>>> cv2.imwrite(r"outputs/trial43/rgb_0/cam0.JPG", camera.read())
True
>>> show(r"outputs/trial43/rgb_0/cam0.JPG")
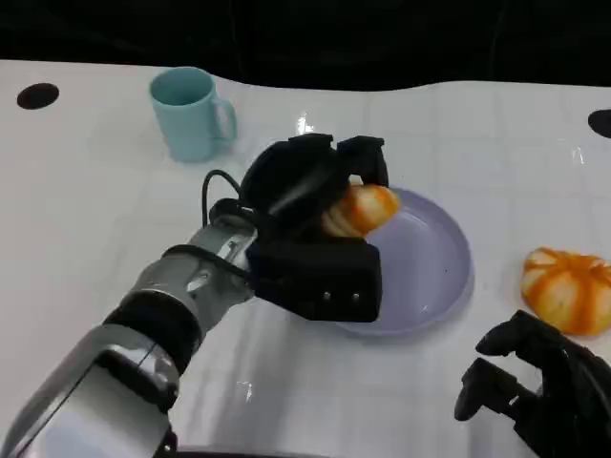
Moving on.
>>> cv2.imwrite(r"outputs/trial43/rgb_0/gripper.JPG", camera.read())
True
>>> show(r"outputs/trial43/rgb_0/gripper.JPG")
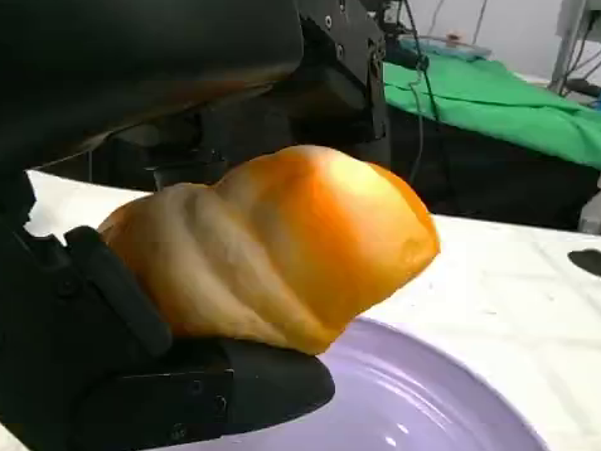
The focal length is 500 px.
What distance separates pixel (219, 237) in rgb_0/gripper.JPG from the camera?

Approximately 0.099 metres

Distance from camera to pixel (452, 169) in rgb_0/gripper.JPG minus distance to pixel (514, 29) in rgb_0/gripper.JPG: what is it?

Approximately -1.138 metres

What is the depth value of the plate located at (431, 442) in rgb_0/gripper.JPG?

Approximately 0.242 metres

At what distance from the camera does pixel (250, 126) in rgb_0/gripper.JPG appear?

Approximately 0.700 metres

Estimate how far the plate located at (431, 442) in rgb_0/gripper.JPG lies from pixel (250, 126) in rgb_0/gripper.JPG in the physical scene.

Approximately 0.538 metres

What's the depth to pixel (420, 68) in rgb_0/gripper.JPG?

Approximately 0.921 metres

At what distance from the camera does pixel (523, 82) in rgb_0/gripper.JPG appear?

Approximately 1.020 metres

